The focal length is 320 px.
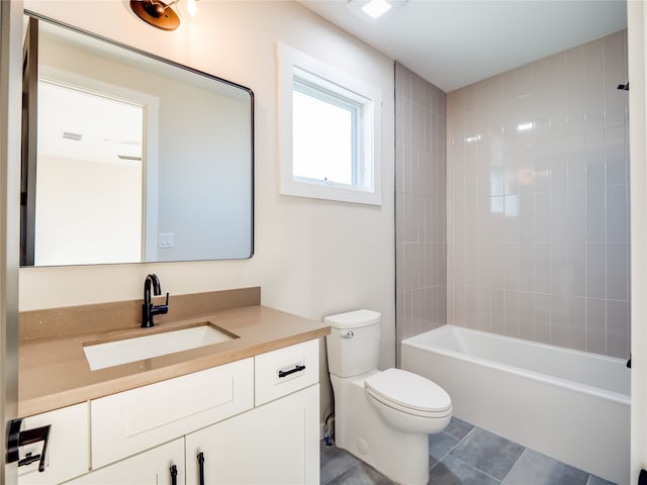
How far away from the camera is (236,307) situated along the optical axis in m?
1.53

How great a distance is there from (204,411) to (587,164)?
2.75m

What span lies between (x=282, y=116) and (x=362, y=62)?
883 millimetres

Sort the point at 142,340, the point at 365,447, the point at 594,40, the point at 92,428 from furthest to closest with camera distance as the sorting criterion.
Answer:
1. the point at 594,40
2. the point at 365,447
3. the point at 142,340
4. the point at 92,428

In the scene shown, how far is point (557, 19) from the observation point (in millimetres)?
1995

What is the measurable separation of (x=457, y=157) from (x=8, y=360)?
3.17m

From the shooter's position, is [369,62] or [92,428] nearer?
[92,428]

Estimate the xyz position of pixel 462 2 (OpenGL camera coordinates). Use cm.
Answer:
(80, 138, -184)

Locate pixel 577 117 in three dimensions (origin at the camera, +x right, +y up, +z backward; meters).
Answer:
(1.81, 0.89, -2.28)

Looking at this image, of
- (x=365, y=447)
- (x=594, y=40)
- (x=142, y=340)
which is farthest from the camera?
(x=594, y=40)

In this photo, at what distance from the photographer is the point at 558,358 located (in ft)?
7.64

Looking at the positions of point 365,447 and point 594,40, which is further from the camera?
point 594,40

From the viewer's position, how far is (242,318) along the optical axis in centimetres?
134

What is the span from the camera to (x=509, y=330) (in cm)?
262

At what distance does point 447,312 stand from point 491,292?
1.47 ft

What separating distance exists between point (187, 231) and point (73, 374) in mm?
732

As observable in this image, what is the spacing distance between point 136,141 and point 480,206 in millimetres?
2600

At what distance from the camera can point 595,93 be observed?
2201 mm

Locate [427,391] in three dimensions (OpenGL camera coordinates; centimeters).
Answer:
(52, -75, -161)

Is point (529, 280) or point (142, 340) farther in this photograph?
point (529, 280)

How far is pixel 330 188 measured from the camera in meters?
1.95

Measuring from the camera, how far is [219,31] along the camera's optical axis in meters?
1.51

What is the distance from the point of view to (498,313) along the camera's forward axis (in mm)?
2680
